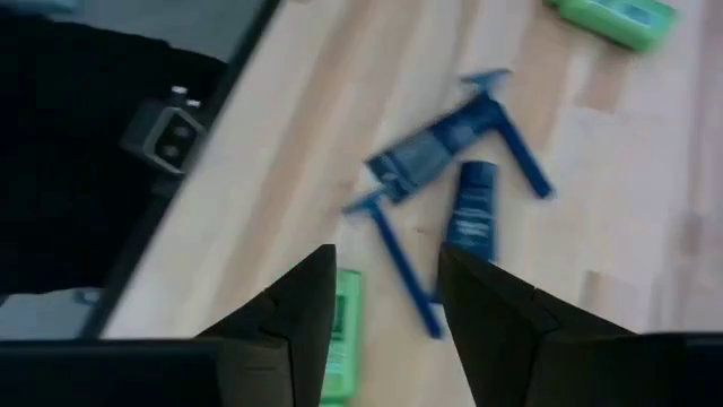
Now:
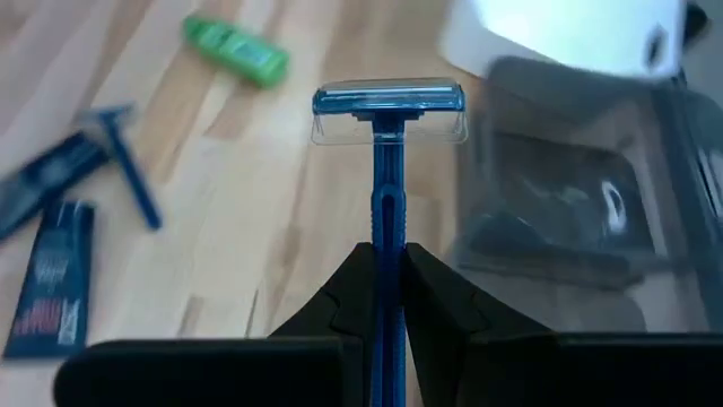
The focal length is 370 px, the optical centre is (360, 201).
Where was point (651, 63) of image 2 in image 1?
out of view
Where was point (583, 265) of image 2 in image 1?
out of view
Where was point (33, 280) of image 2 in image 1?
[457, 231]
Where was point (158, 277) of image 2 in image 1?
[553, 246]
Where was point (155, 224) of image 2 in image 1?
[542, 192]
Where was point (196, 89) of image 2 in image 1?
[559, 54]
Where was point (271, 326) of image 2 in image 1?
[681, 316]
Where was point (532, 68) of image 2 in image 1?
out of view
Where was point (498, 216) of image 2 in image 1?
out of view
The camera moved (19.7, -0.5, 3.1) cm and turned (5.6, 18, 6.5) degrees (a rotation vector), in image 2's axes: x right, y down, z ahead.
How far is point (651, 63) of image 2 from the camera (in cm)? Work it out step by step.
Match in image 1: out of view, so can't triangulate
Estimated depth ≈ 32.6 cm
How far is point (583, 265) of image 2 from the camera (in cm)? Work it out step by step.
Match in image 1: out of view, so can't triangulate
Estimated depth ≈ 27.9 cm
